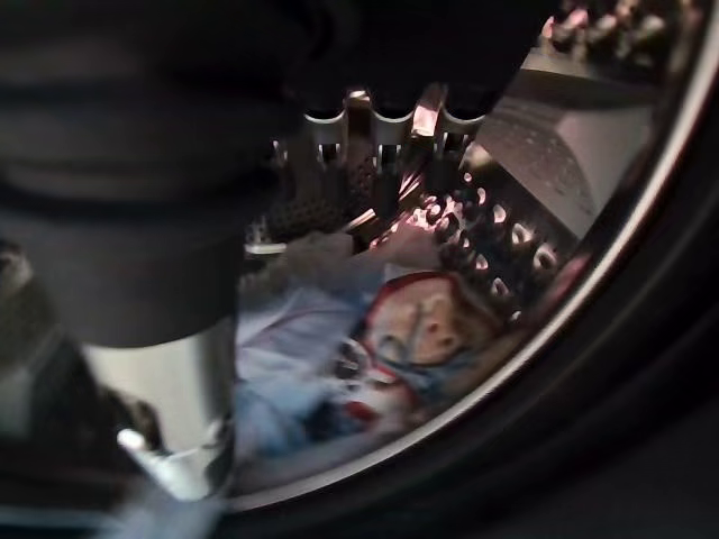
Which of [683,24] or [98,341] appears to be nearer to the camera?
[98,341]

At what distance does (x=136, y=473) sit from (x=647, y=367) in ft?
0.818

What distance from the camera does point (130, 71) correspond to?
0.136 feet

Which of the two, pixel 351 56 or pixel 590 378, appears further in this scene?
pixel 590 378

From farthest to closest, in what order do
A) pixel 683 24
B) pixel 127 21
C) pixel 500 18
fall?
1. pixel 683 24
2. pixel 500 18
3. pixel 127 21

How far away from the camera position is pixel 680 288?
125 mm

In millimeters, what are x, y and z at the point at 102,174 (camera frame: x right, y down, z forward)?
(-33, -15, 49)

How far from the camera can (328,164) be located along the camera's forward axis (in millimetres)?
158

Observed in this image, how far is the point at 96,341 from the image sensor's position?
6.9 cm

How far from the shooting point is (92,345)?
6.9 cm

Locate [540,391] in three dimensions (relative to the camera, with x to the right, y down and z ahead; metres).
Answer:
(0.080, 0.042, 0.143)

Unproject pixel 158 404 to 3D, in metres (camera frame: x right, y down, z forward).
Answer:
(-0.041, 0.027, 0.080)

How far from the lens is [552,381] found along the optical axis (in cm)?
14.2

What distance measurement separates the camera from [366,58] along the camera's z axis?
0.069 metres

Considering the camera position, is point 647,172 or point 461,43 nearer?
point 461,43

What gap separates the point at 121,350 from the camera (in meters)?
0.070

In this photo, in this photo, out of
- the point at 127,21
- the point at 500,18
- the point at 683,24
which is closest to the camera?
the point at 127,21

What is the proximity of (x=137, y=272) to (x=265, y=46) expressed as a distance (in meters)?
0.040

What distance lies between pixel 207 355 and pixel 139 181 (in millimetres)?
41

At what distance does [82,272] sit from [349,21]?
0.202ft

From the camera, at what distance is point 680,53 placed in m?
0.120

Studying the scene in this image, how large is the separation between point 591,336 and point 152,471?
15.3cm
